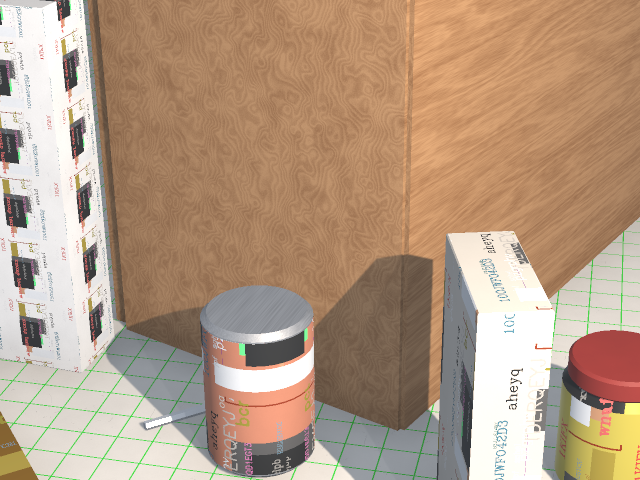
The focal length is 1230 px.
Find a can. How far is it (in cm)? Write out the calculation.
Pixel: (259, 380)
Opposite edges: (204, 382), (313, 380)
Span in pixels = sqrt((313 - 204)**2 + (382 - 380)**2) = 109 px
True span ~ 7.1 cm
Distance = focal length * true span / span in pixels = 1230 * 7.1 / 109 = 80.1 cm
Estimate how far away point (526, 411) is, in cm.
66.4
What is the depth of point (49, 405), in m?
0.899
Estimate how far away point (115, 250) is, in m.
0.979
